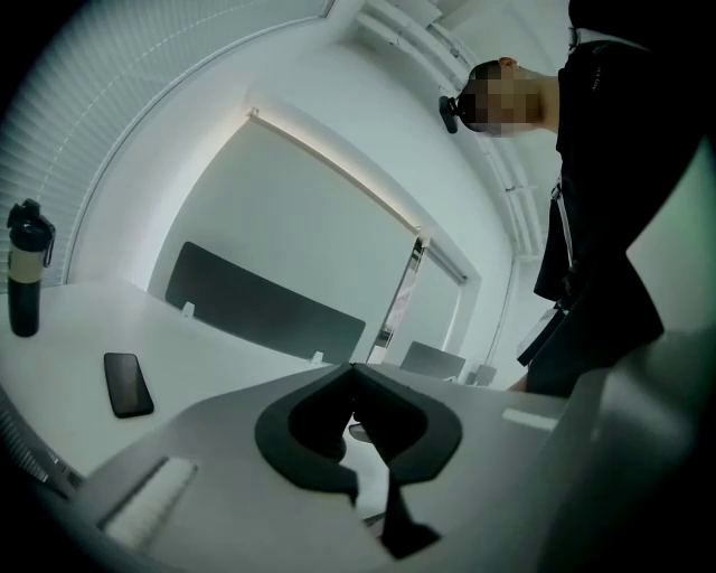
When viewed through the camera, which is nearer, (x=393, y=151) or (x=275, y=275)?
(x=275, y=275)

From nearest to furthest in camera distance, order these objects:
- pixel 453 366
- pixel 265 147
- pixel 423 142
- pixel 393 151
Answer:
pixel 265 147, pixel 393 151, pixel 423 142, pixel 453 366

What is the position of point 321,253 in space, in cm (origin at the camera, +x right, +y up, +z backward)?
(-18.8, 16.7, -85.1)

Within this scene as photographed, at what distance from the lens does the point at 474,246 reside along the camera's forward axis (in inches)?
53.06

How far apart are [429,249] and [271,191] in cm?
114.5

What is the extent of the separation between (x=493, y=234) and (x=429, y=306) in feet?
4.30

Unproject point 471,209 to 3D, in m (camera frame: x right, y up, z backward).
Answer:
(1.048, 0.704, -1.312)

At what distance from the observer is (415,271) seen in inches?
48.92

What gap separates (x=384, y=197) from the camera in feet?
3.32

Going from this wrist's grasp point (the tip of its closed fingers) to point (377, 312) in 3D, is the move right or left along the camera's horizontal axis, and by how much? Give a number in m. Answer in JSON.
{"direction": "right", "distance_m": 0.116}

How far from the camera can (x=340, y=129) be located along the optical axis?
0.67 meters

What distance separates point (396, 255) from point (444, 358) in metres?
0.82

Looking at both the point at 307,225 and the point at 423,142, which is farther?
the point at 423,142

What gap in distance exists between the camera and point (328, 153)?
804mm

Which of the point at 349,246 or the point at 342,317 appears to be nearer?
the point at 342,317

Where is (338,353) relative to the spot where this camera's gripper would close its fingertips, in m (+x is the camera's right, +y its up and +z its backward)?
(-0.096, -0.249, -0.614)

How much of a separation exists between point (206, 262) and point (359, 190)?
2.799 ft

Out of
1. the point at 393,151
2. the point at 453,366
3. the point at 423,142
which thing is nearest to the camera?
the point at 393,151

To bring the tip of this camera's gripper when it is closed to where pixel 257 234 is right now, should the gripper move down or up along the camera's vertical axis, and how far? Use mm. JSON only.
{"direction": "up", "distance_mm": 290}

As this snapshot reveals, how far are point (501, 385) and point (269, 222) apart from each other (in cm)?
288.3

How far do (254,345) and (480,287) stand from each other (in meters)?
1.83

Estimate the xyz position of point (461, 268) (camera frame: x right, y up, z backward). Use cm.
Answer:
(97.6, 16.8, -144.4)

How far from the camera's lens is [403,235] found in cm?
110.6

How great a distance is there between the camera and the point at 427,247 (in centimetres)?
126.0

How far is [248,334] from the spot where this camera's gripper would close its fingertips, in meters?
0.63

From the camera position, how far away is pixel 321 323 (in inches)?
26.86

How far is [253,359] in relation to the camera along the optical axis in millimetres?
552
